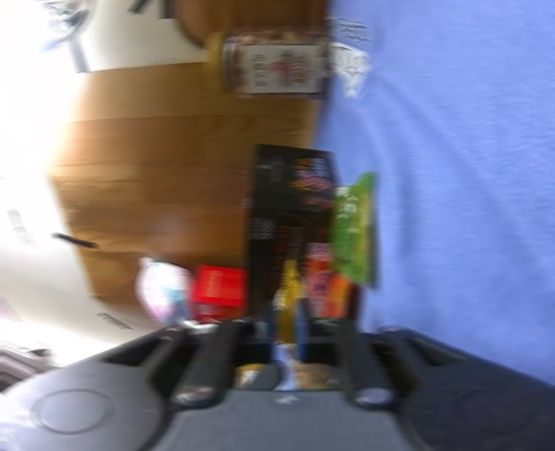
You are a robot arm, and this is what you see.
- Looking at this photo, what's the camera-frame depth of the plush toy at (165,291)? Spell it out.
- Fifty-eight centimetres
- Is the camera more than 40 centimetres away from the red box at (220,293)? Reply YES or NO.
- YES
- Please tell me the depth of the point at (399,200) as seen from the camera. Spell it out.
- Fifteen centimetres
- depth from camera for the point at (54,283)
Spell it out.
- Seventy-two centimetres
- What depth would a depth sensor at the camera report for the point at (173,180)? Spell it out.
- Fifty-four centimetres
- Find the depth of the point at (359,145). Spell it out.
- Twenty-one centimetres
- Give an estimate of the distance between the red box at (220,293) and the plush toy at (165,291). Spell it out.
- Eleven centimetres
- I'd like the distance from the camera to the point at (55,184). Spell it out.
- Fifty-two centimetres
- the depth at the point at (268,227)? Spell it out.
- Twenty-eight centimetres
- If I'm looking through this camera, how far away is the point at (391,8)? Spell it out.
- Fourteen centimetres
